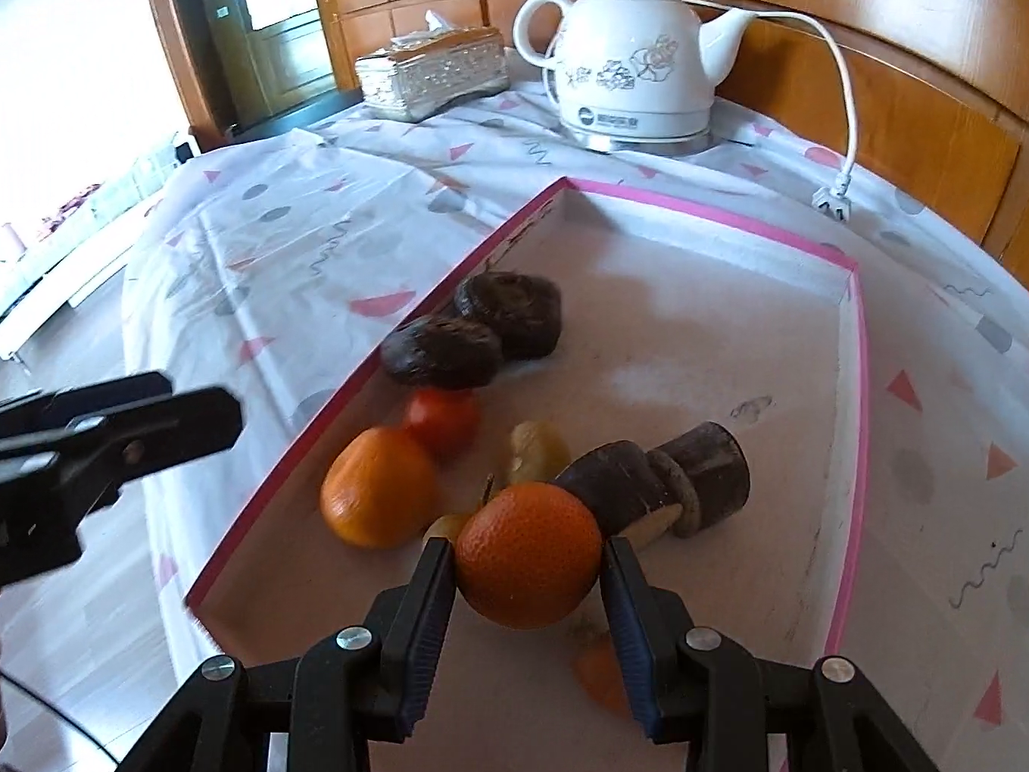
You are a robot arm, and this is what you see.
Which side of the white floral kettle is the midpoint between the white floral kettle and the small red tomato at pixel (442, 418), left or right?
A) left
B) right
A
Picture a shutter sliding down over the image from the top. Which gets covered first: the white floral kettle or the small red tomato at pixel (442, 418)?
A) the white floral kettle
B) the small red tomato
A
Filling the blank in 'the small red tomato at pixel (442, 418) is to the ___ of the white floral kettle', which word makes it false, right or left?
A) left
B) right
B
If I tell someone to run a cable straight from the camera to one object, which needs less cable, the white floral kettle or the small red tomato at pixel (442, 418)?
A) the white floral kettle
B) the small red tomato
B
